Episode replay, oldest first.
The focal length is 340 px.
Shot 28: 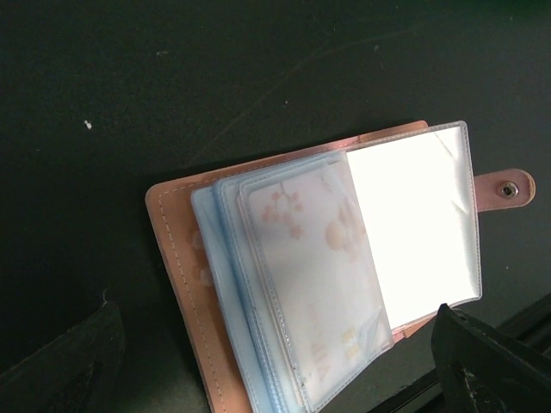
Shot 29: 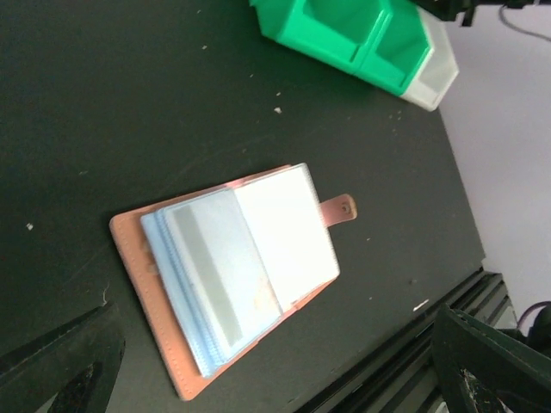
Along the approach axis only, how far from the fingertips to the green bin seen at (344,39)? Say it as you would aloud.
Twelve inches.
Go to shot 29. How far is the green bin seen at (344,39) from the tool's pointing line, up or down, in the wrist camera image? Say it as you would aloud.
Up: three inches.
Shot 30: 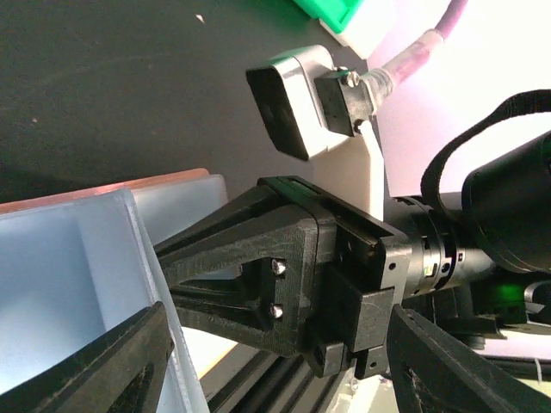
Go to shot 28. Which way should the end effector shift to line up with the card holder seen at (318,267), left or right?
Right.
